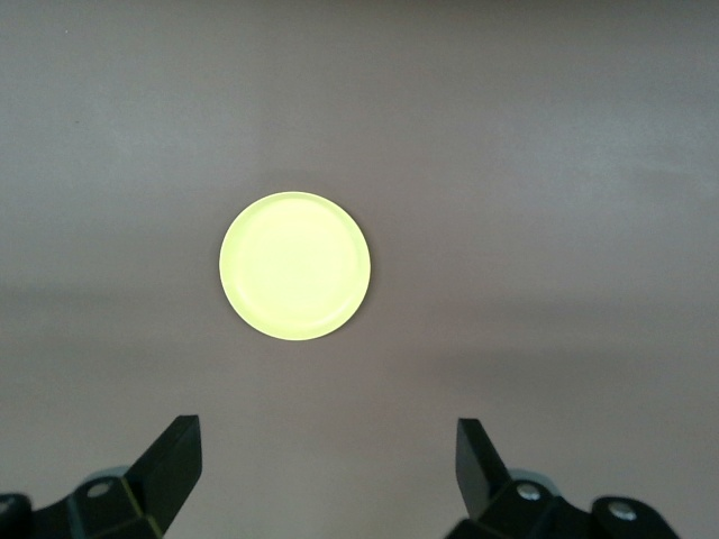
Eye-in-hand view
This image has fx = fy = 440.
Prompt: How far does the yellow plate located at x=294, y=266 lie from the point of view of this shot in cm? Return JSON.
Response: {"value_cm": 54.7}

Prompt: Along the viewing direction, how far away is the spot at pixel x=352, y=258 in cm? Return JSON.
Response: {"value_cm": 54.5}

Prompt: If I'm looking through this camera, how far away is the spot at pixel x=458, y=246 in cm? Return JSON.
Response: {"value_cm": 55.2}

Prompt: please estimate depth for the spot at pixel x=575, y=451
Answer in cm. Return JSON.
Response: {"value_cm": 59.7}

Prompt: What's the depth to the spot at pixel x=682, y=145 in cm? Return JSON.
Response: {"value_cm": 53.8}

